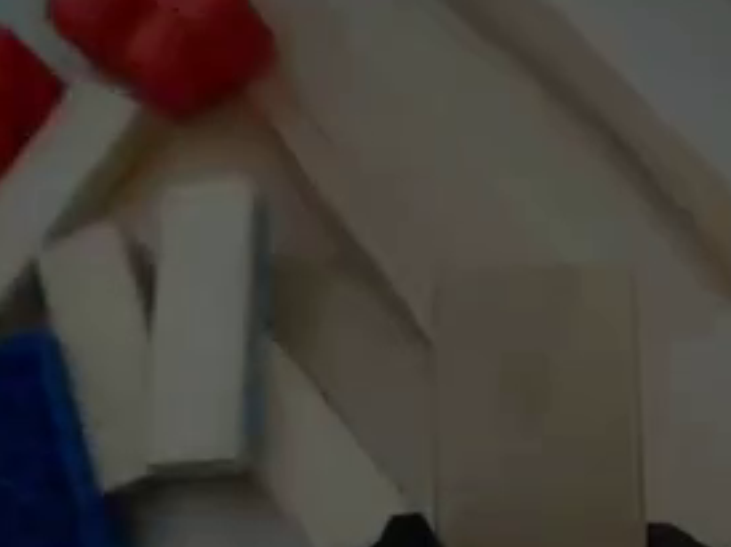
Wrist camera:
The small pale wooden block at (92, 292) is at a depth of 9.3 inches.
In reality, the small pale wooden block at (92, 292) is 0.8 inches wide.
